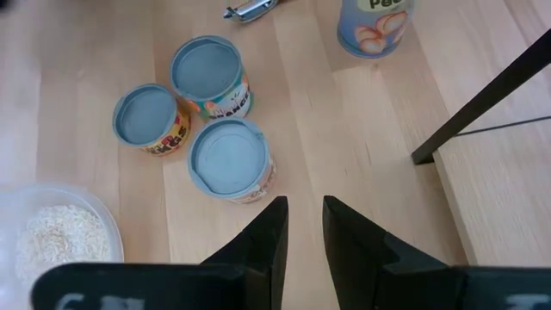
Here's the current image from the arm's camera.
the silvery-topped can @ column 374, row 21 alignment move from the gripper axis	72 millimeters right, then 85 millimeters up
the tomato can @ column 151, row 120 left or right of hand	Left
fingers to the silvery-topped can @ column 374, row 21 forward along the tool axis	167 millimeters
